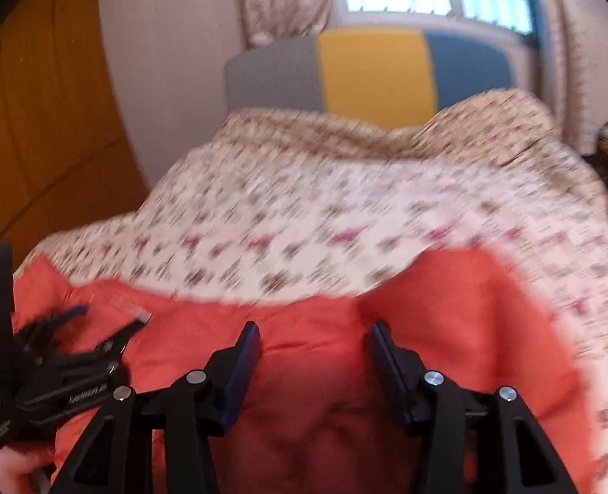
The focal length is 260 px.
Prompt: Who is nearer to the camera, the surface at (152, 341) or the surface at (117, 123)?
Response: The surface at (152, 341).

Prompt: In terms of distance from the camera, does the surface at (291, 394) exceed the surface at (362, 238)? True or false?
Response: False.

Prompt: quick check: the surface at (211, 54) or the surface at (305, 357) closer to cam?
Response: The surface at (305, 357).

